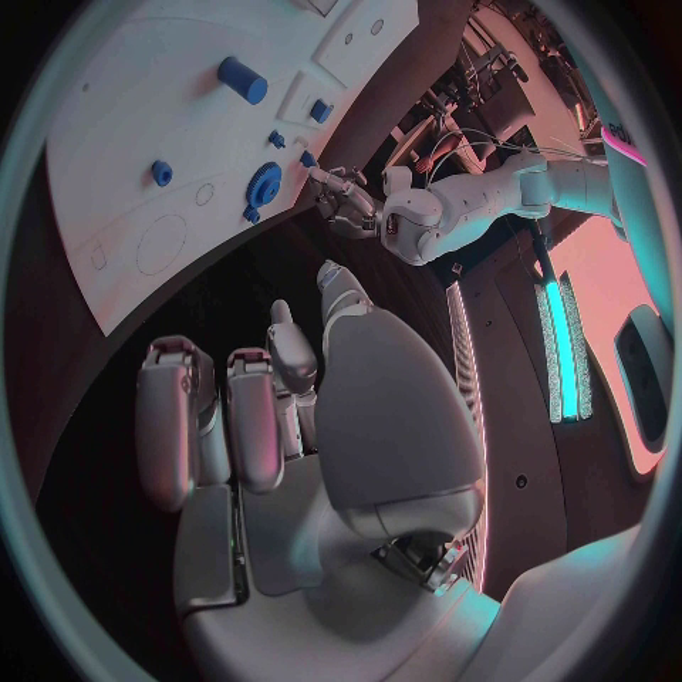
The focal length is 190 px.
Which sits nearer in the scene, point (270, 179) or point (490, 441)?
point (270, 179)

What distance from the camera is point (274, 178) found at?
0.223 metres

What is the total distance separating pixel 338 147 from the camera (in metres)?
0.334

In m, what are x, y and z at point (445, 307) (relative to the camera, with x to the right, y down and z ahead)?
(1.383, -0.336, 2.183)

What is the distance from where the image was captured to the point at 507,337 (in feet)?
4.383

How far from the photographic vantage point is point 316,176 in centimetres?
27.5

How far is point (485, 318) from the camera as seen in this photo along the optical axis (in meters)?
1.676

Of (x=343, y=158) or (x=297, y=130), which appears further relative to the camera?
(x=343, y=158)

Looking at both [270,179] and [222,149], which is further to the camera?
[270,179]

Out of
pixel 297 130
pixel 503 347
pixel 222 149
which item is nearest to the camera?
pixel 222 149

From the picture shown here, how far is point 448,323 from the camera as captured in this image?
2.045 m

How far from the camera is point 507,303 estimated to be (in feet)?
4.918

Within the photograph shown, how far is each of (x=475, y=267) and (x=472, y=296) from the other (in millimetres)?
540

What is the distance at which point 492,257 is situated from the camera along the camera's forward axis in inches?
80.26

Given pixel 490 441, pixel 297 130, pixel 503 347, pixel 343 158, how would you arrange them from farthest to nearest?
1. pixel 503 347
2. pixel 490 441
3. pixel 343 158
4. pixel 297 130

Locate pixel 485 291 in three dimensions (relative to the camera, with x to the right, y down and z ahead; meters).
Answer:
(1.797, -0.471, 1.872)

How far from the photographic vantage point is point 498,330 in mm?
1467

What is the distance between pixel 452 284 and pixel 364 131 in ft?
8.666

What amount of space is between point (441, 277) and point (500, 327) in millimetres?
1165

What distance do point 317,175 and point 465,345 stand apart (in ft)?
6.614

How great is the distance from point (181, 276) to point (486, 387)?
1.873 meters

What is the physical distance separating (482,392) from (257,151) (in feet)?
5.926

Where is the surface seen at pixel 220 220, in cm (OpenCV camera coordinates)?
(-15.3, -12.7, 20.7)
